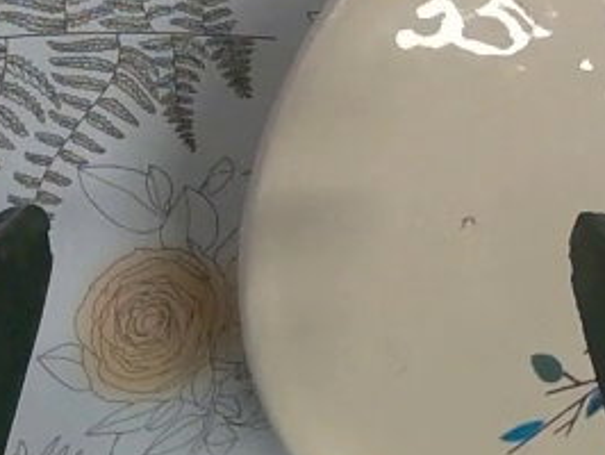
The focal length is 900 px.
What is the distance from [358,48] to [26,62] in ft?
0.243

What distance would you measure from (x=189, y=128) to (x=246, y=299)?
0.162ft

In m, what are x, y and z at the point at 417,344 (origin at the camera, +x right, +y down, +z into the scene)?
(0.028, 0.028, 0.224)

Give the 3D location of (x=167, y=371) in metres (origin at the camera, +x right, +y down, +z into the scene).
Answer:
(-0.034, 0.036, 0.234)

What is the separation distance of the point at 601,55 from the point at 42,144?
0.133 m

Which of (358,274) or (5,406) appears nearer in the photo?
(5,406)

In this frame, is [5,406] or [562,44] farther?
[562,44]

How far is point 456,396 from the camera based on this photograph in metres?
0.235

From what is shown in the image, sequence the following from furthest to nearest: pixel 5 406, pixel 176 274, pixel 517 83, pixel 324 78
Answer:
1. pixel 176 274
2. pixel 517 83
3. pixel 324 78
4. pixel 5 406

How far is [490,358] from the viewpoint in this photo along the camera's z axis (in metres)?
0.235

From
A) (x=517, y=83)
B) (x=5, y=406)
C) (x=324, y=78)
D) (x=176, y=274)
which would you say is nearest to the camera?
(x=5, y=406)

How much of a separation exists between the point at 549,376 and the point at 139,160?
0.124 m

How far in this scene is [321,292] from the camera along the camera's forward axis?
206 mm

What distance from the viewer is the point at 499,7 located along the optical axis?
193 millimetres

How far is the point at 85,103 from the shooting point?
0.204 meters

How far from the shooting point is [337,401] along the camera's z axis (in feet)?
0.720

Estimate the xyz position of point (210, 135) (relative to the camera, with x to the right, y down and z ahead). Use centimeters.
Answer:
(-2.3, -2.3, 22.2)

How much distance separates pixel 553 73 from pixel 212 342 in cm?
11.0

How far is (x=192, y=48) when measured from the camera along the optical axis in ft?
0.700

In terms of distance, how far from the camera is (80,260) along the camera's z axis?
0.214m

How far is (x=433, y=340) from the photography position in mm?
226

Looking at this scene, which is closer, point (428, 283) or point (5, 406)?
point (5, 406)

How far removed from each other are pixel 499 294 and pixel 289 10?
0.090 meters
